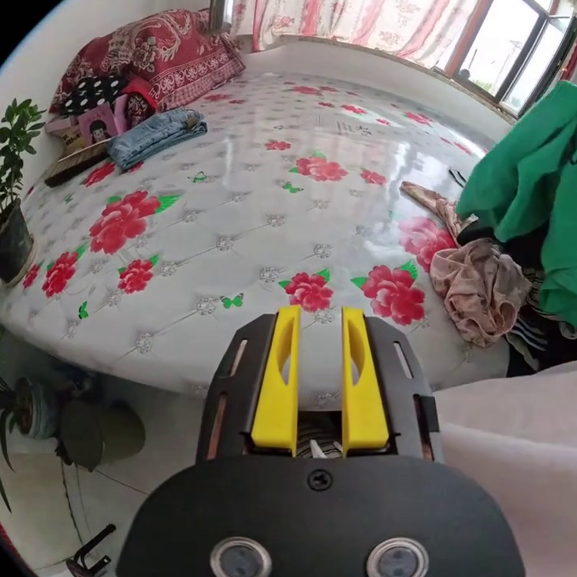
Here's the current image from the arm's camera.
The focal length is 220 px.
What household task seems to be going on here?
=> Tidying or folding clothes
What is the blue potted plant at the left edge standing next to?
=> The plant at the left edge is green, not blue, and it stands beside the large flower-patterned surface.
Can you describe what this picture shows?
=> A gripper with two yellow fingers faces a wide, shiny white surface printed with red flowers, with folded denim and a patterned red cloth at the far left, a pile of clothes on the right, potted plants on the left, and curtained windows behind.
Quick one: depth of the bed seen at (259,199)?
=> 555mm.
